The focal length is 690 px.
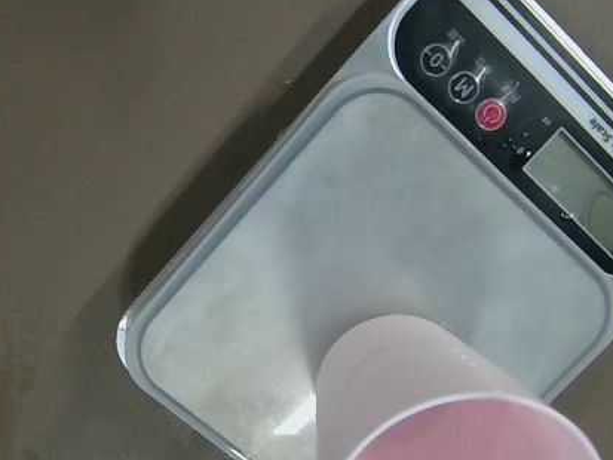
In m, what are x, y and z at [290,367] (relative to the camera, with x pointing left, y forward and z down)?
(0.006, 0.258, 0.051)

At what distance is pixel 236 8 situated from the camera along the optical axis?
0.852 ft

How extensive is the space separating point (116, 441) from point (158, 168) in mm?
120

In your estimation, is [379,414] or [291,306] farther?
[291,306]

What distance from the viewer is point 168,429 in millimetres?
295

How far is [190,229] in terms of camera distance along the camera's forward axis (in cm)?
27.7

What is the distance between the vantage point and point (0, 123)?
10.24 inches

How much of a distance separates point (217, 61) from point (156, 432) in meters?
0.158

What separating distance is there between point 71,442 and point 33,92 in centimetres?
14.7

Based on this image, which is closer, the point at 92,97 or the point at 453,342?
the point at 453,342

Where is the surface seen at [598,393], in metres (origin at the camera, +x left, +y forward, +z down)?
(-0.129, 0.311, 0.072)

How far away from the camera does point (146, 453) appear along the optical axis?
296mm

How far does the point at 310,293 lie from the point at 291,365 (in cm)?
2.9

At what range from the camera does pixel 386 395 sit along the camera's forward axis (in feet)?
0.642

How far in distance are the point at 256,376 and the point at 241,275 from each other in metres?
0.040

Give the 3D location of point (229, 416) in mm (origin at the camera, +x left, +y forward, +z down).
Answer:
(29, 260, 71)

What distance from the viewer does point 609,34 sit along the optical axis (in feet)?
0.907

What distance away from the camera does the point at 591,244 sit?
10.76 inches

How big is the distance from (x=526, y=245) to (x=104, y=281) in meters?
0.164

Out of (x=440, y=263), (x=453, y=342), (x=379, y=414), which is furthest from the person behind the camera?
(x=440, y=263)

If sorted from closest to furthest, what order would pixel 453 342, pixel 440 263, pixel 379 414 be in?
1. pixel 379 414
2. pixel 453 342
3. pixel 440 263

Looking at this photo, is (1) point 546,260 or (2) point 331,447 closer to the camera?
(2) point 331,447

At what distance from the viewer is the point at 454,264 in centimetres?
25.6
